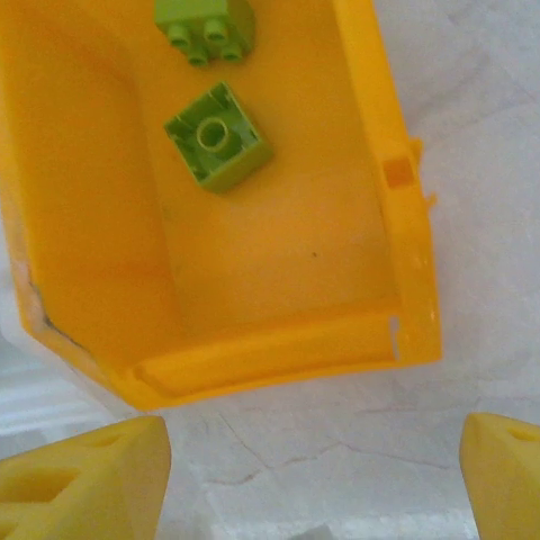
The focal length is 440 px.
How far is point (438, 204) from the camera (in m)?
0.182
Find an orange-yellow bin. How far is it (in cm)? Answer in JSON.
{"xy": [180, 293], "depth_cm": 20.2}
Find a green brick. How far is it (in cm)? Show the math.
Pixel: (223, 146)
Endpoints: (191, 104), (243, 179)
Span in pixels = sqrt((243 - 191)^2 + (179 - 104)^2) = 91 px
True span: about 3.6 cm
Depth = focal length * true span / span in pixels = 440 * 3.6 / 91 = 17.4 cm
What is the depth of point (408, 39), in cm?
18.5
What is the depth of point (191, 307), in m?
0.201
